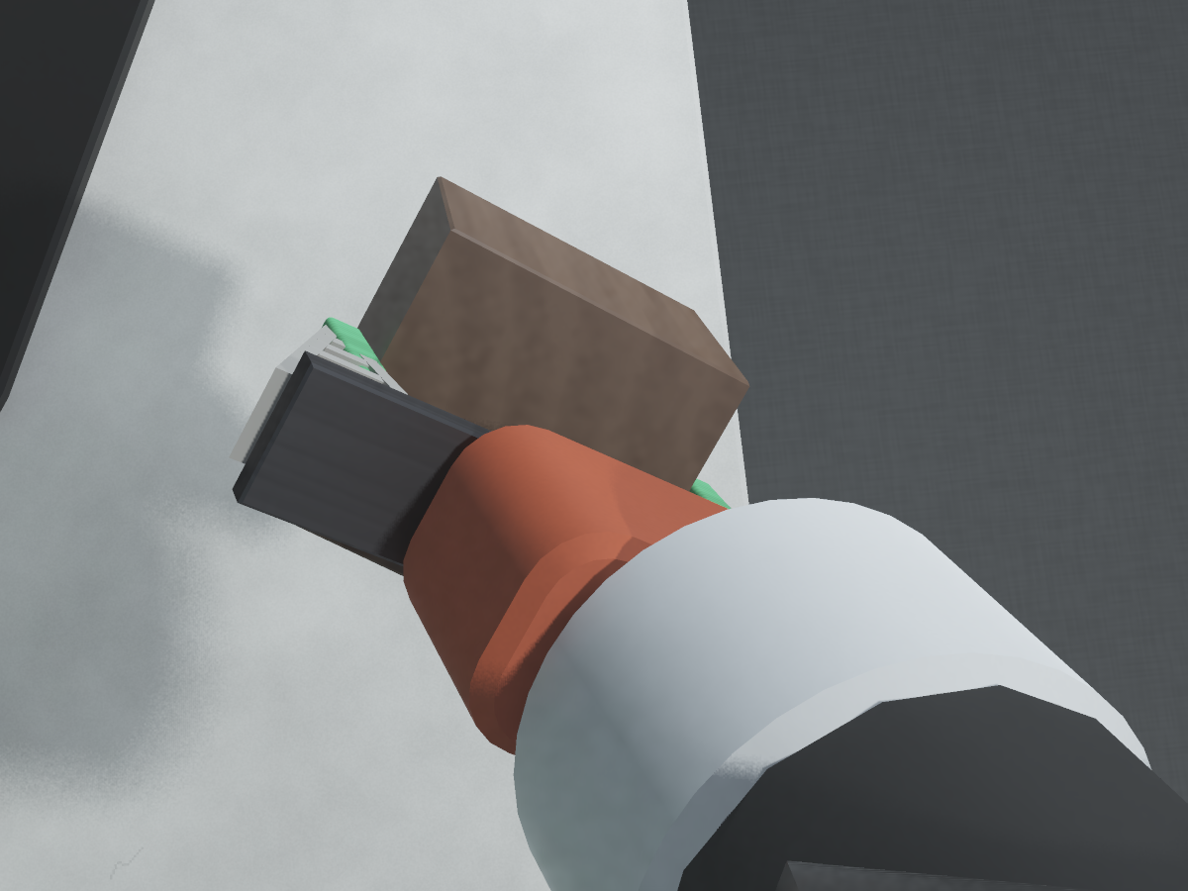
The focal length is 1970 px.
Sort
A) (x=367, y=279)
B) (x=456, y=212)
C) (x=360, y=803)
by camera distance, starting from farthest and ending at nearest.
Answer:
(x=367, y=279) > (x=360, y=803) > (x=456, y=212)

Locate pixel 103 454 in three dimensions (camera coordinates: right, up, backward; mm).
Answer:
(-164, -3, -656)

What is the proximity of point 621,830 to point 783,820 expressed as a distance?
25 millimetres

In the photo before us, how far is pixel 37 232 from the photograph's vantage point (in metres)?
0.666

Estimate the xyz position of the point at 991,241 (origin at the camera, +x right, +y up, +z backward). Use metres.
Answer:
(0.298, 0.153, -1.472)

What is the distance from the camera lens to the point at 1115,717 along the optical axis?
22.9cm

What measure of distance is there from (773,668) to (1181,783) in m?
1.228

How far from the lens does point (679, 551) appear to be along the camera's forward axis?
9.78 inches

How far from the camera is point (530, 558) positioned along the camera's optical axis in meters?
0.256

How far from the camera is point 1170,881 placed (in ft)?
0.607

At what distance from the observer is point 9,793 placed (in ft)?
2.056

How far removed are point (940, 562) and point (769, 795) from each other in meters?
0.051

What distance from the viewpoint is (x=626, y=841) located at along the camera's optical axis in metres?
0.222

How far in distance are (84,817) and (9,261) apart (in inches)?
7.38

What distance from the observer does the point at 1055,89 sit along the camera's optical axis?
150.4 cm

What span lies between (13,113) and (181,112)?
57mm

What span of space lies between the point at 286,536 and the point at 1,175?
0.525 feet

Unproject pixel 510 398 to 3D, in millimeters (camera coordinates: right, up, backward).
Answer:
(-15, 8, -345)

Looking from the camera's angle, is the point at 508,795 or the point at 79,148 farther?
the point at 79,148

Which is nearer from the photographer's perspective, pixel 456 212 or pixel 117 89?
pixel 456 212

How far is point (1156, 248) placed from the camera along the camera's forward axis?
4.823 ft

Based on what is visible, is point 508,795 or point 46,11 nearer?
point 508,795

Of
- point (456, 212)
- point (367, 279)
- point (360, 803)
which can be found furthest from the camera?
point (367, 279)
